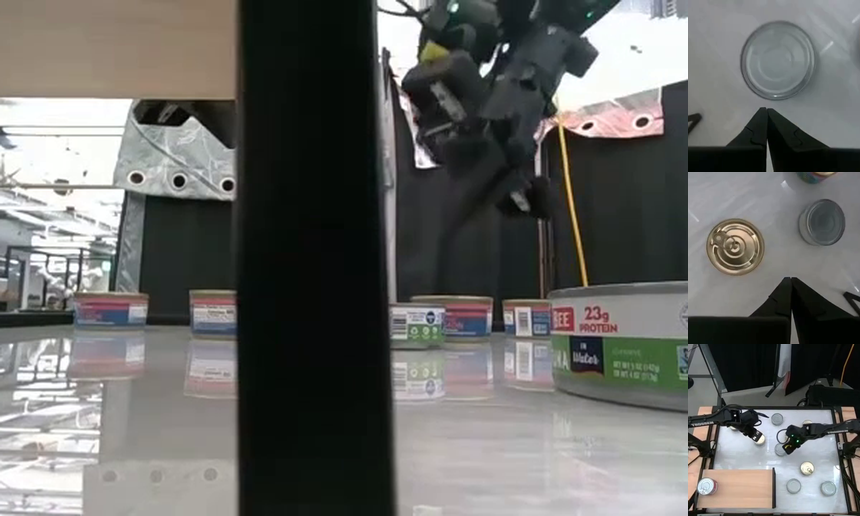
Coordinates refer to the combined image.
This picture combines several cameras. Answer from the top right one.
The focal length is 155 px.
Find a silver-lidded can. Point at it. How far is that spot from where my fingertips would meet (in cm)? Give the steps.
Where the fingertips would meet: at (768, 113), depth ≈ 10.9 cm
Silver-lidded can: at (777, 60), depth ≈ 16.9 cm
Ahead = object depth − fingertip depth = 16.9 − 10.9 = 6.0 cm
Right of the fingertips ≈ 1.6 cm
Down from the fingertips ≈ -4.8 cm
Total distance = √(ahead² + right² + down²) = √(6.0² + 1.6² + (-4.8)²) = 7.8 cm
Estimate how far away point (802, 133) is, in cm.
6.9
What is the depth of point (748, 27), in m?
0.217
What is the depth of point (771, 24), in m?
0.170
